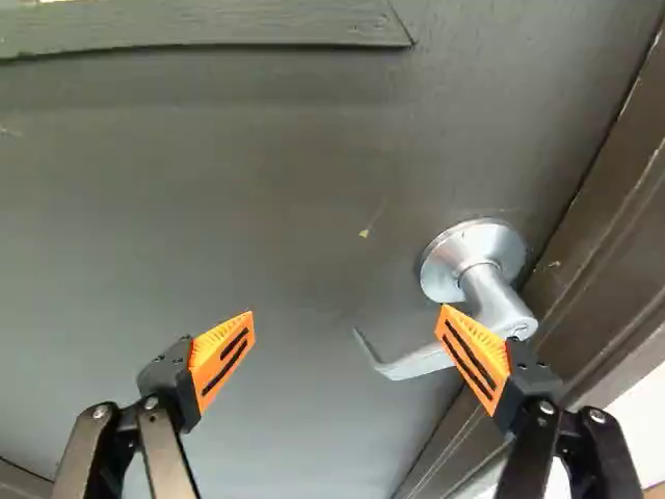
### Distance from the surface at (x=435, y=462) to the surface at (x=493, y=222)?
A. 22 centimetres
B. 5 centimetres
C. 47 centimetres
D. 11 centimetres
C

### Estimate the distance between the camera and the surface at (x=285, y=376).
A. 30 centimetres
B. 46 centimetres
A

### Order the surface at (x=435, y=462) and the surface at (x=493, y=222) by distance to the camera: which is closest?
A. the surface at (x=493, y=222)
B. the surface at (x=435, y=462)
A

